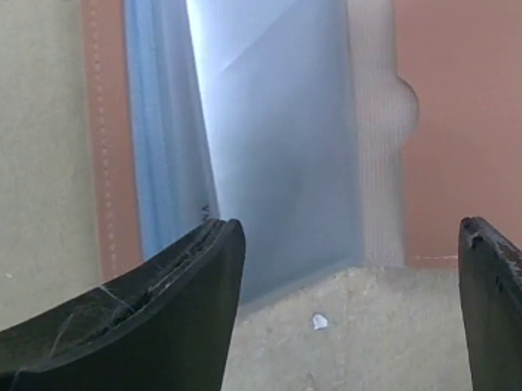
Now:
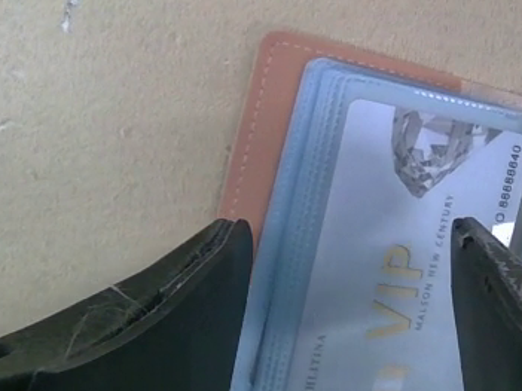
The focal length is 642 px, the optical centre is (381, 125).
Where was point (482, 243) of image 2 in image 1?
on the gripper
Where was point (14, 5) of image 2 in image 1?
out of view
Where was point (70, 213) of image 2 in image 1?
out of view
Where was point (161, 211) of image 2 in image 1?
out of view
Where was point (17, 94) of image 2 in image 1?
out of view
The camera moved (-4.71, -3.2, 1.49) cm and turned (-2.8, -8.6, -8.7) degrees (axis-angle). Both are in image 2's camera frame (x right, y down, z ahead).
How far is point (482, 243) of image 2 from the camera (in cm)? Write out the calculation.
In image 1: it moves with the camera, so can't triangulate
Depth by eye ≈ 12.0 cm
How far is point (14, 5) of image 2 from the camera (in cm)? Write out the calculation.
In image 1: out of view, so can't triangulate
Depth by eye ≈ 15.3 cm
